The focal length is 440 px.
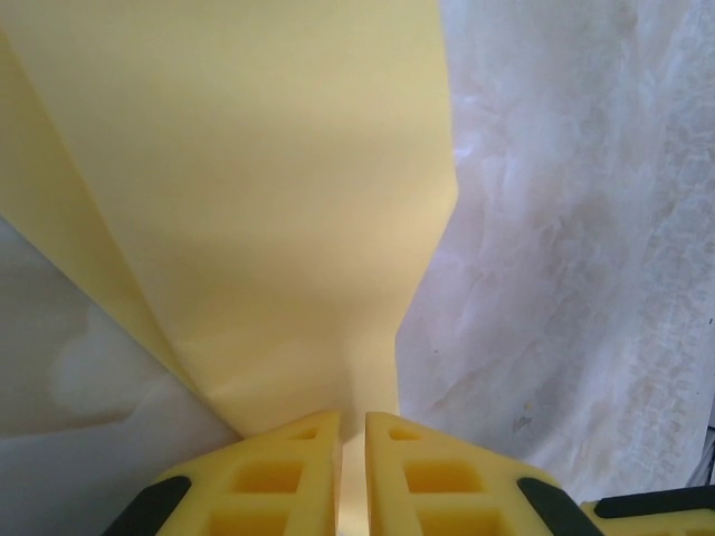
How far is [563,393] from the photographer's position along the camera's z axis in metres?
0.18

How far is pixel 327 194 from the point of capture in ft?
0.27

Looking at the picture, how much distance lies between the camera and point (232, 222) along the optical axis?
7.1cm

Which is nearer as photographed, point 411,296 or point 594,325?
point 411,296

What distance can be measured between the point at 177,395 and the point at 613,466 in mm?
273

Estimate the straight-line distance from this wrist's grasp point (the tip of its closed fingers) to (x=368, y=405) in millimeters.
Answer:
9

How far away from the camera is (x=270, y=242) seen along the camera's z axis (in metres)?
0.08

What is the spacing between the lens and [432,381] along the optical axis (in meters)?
0.12

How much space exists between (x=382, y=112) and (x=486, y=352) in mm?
81

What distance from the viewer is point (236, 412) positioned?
0.08 metres

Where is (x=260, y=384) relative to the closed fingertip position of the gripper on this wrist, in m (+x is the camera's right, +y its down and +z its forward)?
(-0.017, -0.013, -0.013)

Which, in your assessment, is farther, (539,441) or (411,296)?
(539,441)

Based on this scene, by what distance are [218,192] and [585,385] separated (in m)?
0.19

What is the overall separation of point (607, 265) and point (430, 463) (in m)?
0.16

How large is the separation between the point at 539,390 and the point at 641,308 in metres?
0.11

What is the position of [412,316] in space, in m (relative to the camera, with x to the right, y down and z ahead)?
(0.015, 0.011, 0.108)

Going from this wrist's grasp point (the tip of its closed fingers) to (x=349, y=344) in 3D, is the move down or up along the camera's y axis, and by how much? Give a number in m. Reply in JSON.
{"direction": "up", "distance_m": 0.019}

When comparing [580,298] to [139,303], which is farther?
[580,298]

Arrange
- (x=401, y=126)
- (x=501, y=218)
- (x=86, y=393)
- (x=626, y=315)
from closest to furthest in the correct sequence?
1. (x=86, y=393)
2. (x=401, y=126)
3. (x=501, y=218)
4. (x=626, y=315)

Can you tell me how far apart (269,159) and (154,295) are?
28 mm

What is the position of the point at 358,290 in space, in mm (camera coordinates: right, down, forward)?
(2, 4, 92)

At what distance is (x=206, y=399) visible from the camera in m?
0.07

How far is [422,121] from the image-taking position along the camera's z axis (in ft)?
0.31

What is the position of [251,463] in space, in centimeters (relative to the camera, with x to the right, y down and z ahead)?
(-1.6, 3.1, 7.0)

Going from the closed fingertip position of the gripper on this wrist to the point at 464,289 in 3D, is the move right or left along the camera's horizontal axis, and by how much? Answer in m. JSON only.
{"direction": "right", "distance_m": 0.030}

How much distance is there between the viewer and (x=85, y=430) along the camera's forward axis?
0.06 metres

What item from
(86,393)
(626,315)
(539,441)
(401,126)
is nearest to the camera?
(86,393)
